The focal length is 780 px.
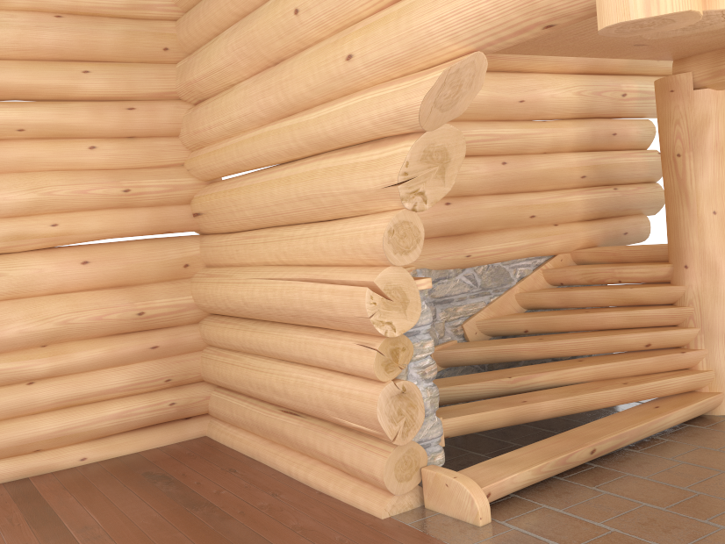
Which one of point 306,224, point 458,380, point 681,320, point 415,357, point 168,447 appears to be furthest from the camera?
point 168,447

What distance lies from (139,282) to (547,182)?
13.2 ft

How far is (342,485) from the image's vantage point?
216 inches

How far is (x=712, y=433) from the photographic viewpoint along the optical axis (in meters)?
6.23

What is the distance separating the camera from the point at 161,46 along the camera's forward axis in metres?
7.28

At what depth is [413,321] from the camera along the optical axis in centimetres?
511

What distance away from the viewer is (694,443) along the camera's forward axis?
6.01 metres

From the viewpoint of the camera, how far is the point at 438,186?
4.89 m

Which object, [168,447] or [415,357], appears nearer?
[415,357]

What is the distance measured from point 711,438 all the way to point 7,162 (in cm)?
619

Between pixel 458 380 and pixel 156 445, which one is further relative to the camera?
pixel 156 445

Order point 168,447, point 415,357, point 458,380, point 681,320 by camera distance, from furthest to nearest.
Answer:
point 168,447 → point 681,320 → point 458,380 → point 415,357

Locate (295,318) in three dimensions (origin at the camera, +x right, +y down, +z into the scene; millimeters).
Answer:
(-506, 353, 5847)

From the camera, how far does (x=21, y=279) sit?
672 centimetres

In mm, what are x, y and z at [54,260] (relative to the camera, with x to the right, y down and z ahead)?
(-2753, -106, 6896)

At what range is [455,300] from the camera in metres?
7.07

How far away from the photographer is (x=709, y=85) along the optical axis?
21.4 ft

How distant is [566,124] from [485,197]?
129 centimetres

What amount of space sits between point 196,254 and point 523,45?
3755mm

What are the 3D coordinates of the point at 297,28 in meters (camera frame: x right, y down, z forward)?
(-0.46, -1.70, 5.40)

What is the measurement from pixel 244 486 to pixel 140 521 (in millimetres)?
853

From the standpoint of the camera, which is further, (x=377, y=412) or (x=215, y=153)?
(x=215, y=153)

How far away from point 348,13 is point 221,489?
3598 millimetres
